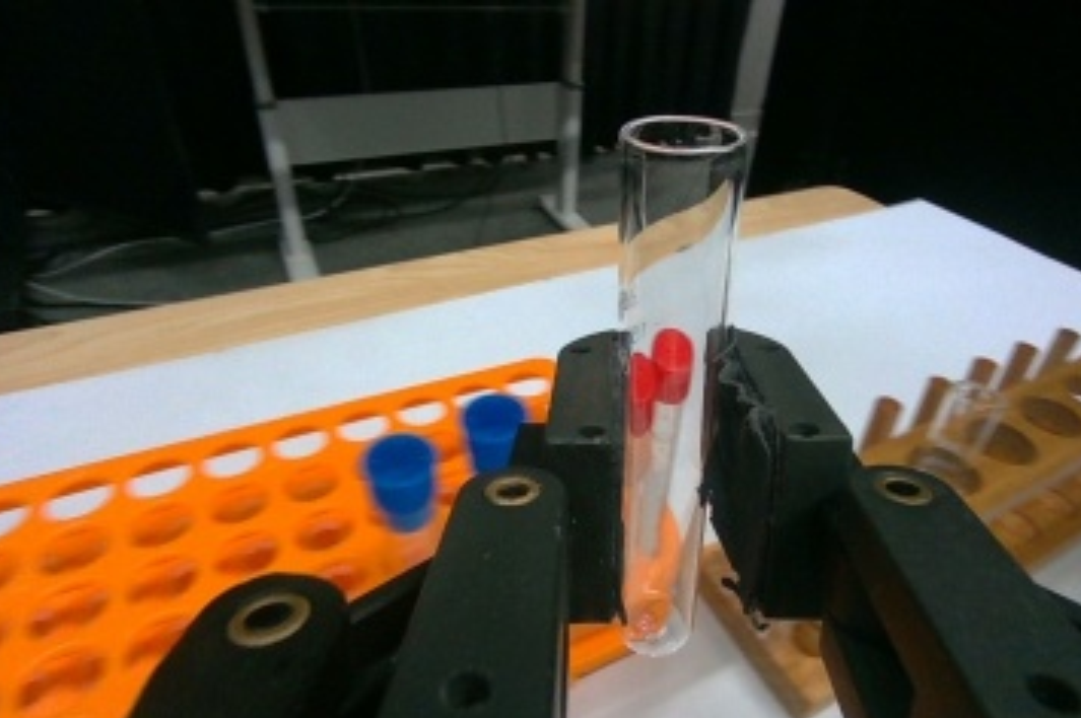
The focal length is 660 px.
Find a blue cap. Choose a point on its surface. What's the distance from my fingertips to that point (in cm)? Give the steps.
Where the fingertips would meet: pixel (666, 404), depth ≈ 11.2 cm
Blue cap: pixel (397, 457), depth ≈ 14.7 cm
Ahead = object depth - fingertip depth = 14.7 - 11.2 = 3.5 cm
Right of the fingertips ≈ -5.7 cm
Down from the fingertips ≈ 1.4 cm
Straight-line distance = √(ahead² + right² + down²) = √(3.5² + (-5.7)² + 1.4²) = 6.8 cm
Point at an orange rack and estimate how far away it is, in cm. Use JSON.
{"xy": [105, 543], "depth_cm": 20.1}
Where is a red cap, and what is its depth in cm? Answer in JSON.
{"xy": [671, 348], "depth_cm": 7.8}
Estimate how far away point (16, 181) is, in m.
1.559
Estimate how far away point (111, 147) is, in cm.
140.4
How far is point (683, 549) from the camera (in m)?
0.096
